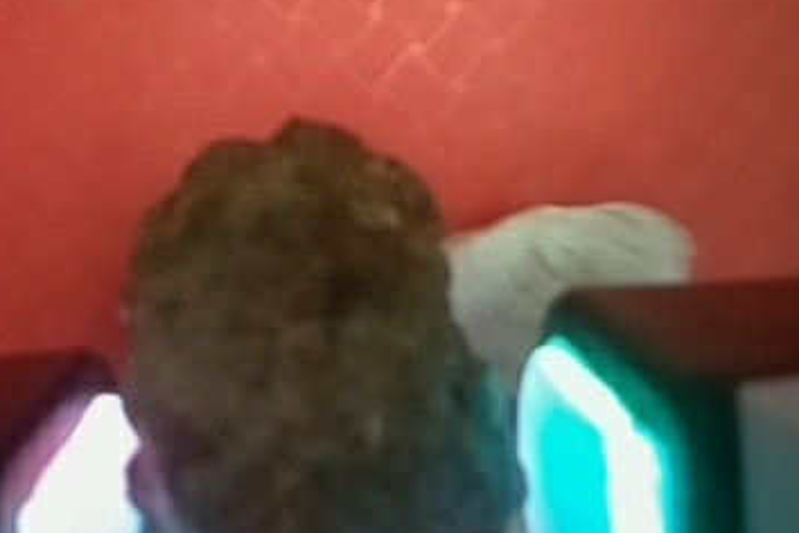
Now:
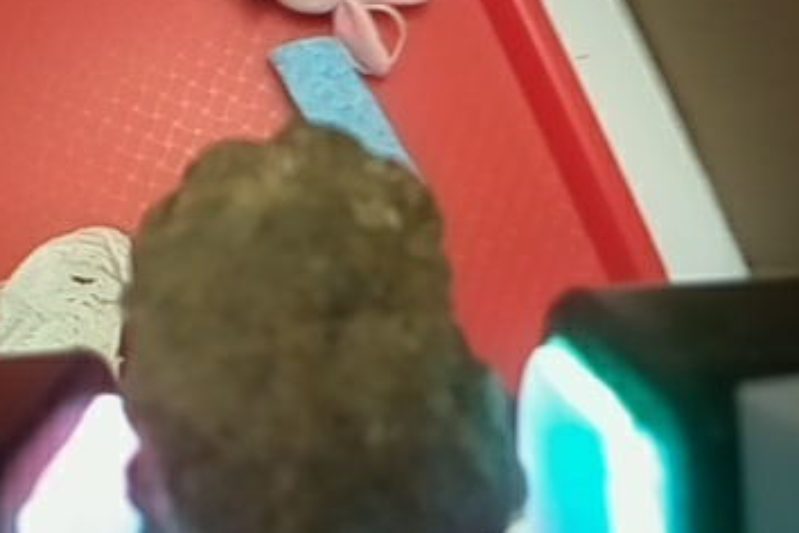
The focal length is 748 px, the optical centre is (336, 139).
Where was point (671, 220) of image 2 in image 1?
out of view
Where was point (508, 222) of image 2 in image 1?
out of view
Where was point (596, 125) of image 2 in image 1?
out of view
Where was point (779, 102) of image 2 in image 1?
out of view
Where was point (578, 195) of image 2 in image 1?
out of view
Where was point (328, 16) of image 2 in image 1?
out of view
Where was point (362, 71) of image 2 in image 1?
out of view
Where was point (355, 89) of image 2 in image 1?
out of view
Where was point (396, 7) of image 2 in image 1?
out of view
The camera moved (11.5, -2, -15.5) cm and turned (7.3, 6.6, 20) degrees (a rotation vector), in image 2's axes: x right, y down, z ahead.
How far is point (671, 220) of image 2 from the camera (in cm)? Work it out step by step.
Match in image 1: out of view, so can't triangulate
Depth by eye ≈ 29.9 cm
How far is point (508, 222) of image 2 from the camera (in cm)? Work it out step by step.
Match in image 1: out of view, so can't triangulate
Depth by eye ≈ 28.4 cm
